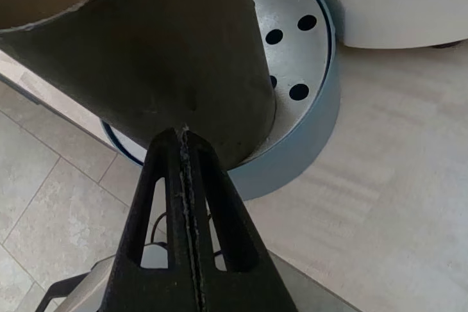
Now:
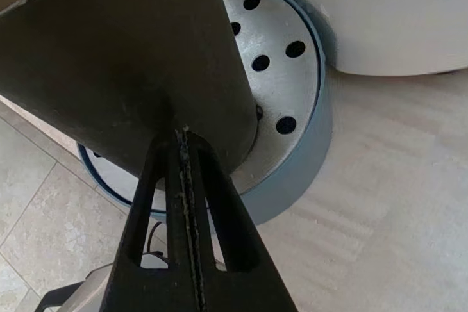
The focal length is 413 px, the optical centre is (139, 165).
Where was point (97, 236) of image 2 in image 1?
[101, 229]
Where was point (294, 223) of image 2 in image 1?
[305, 190]
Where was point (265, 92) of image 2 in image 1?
[279, 63]
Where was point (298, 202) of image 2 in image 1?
[308, 169]
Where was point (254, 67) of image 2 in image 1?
[268, 40]
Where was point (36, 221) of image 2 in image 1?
[40, 215]
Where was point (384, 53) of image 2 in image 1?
[390, 27]
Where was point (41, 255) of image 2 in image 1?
[45, 249]
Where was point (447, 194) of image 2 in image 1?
[449, 158]
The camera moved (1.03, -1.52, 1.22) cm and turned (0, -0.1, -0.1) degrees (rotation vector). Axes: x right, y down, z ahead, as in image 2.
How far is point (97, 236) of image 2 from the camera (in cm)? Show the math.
Same point in image 1: (101, 229)
Lens distortion: small
With the camera's turn undone = (101, 229) rotated by (0, 0.1, 0.1) degrees = (102, 229)
Disparity in y = 229 - 236 = -7 px, too small to triangulate
Depth: about 115.2 cm
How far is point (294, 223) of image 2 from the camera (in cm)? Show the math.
Same point in image 1: (305, 190)
Lens distortion: small
With the camera's turn undone = (305, 190) rotated by (0, 0.1, 0.1) degrees = (306, 190)
Disparity in y = 190 - 223 = -33 px
Pixels from centre = 190 - 165 = 25 px
Depth = (focal length * move down - pixels from centre * move ahead) / disparity = (413 * (-1.52) - 25 * 1.22) / (-33) = (-627.76 - 30.5) / (-33) = -658.26 / (-33) = 19.9 cm
